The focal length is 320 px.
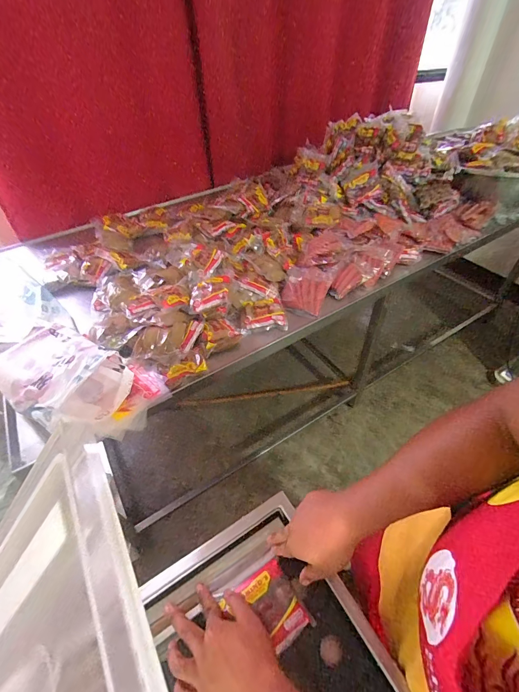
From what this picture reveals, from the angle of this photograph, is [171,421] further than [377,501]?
Yes

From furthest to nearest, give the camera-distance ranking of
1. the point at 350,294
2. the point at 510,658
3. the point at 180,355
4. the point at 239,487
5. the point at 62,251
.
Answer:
the point at 239,487, the point at 62,251, the point at 350,294, the point at 180,355, the point at 510,658

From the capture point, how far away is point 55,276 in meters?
1.129

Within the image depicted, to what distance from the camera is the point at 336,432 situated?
162.8cm

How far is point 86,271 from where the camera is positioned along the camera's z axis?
1.137m

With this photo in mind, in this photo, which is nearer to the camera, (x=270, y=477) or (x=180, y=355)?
(x=180, y=355)

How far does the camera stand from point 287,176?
145.4cm

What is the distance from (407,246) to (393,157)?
0.348m

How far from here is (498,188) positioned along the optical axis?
129.4cm

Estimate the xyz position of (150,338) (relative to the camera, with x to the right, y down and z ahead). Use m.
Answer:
(-0.284, -0.019, 0.836)

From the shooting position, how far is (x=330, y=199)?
126.1 centimetres

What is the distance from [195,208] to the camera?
143.2 centimetres

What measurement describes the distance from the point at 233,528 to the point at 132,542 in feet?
2.960

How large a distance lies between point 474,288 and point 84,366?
2523 millimetres

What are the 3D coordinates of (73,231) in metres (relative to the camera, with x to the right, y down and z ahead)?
(-0.790, -0.489, 1.372)

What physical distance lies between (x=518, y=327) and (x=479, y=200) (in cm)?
134.1

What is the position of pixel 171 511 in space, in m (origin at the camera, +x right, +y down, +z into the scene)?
(-0.357, 0.673, 1.309)

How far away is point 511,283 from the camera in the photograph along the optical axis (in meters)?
2.259

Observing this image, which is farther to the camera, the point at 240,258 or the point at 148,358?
the point at 240,258

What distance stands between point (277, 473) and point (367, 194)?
1.224 meters

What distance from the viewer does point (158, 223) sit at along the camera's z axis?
1.349 meters

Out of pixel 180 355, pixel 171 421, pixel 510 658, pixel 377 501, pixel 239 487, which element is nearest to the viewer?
pixel 510 658

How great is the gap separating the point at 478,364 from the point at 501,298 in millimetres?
677
